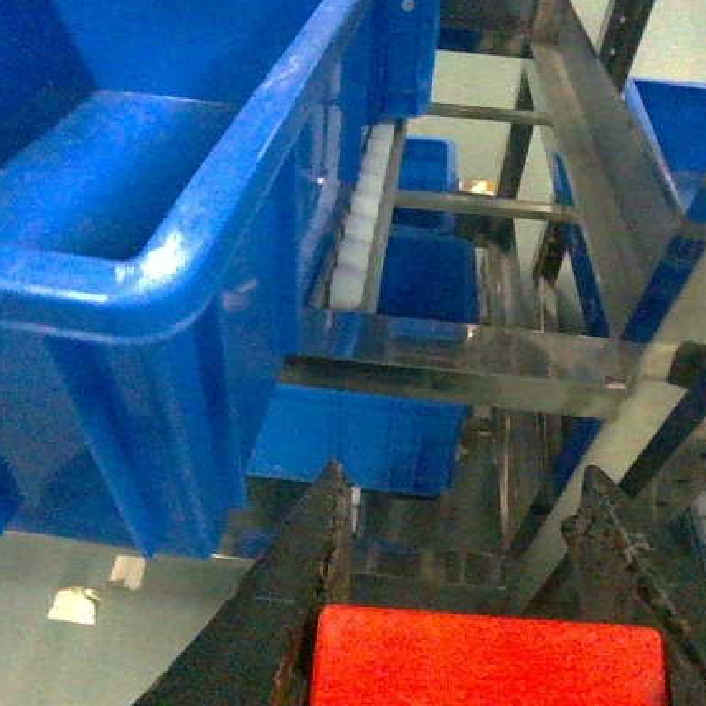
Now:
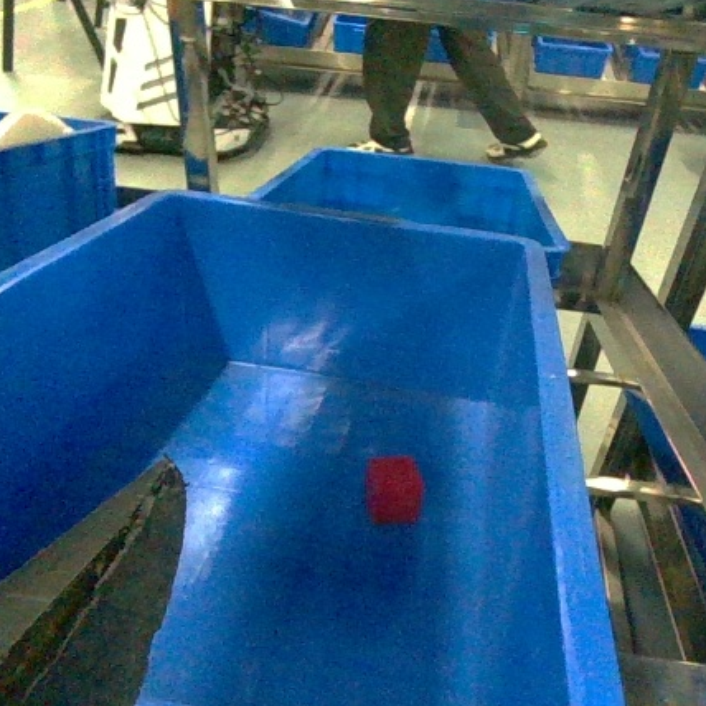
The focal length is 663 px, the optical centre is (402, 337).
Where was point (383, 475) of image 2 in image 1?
hidden
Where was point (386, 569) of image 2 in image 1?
hidden
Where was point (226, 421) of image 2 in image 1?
[84, 142]
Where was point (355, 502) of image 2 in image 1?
hidden
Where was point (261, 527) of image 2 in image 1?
[101, 226]
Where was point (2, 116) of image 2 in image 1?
out of view
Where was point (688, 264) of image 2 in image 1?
out of view
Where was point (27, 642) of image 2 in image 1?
on the gripper
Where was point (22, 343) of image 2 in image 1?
out of view
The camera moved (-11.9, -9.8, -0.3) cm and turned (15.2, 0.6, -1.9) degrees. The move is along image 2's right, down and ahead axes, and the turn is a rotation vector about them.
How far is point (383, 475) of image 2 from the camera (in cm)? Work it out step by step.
Match in image 1: hidden, so can't triangulate
Depth by eye ≈ 49.0 cm
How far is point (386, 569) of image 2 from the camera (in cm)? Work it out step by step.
Match in image 1: hidden, so can't triangulate
Depth by eye ≈ 45.9 cm
